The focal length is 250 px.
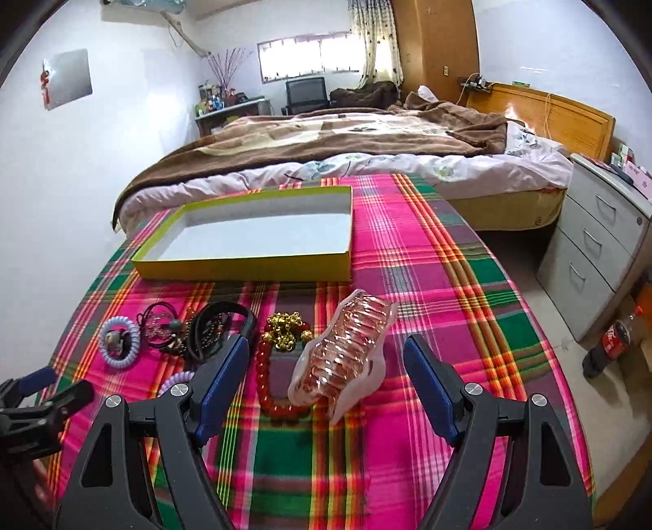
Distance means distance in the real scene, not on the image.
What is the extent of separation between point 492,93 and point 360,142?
1445 millimetres

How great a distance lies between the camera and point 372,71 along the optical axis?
200.8 centimetres

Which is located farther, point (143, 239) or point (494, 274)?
point (143, 239)

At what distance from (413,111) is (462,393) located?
1.905 m

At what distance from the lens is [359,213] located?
0.328 meters

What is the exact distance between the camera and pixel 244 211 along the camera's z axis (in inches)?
13.92

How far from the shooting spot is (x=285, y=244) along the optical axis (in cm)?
29.0

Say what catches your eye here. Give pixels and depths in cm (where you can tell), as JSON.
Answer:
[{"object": "pale blue coil ring", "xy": [119, 341]}, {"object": "brown blanket", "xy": [326, 139], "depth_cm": 88.4}, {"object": "empty yellow box", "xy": [245, 269], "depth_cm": 23.5}, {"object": "black band", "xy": [222, 322]}, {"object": "red bead bracelet", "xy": [271, 391]}, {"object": "cola bottle", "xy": [609, 347]}]

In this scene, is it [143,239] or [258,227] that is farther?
[143,239]

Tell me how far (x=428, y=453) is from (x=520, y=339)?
12.2 cm

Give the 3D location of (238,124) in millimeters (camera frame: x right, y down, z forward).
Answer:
(-609, -1057, 1484)

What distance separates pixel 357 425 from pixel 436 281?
0.491 feet

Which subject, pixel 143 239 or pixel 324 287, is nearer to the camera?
pixel 324 287

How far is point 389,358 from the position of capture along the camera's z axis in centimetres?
17.1

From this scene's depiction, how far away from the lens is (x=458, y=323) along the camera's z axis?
0.183 meters

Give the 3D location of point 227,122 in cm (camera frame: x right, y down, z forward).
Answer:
(-100.9, -158.2, 213.3)

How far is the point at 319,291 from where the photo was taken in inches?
9.05

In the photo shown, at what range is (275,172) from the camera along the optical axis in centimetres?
67.0
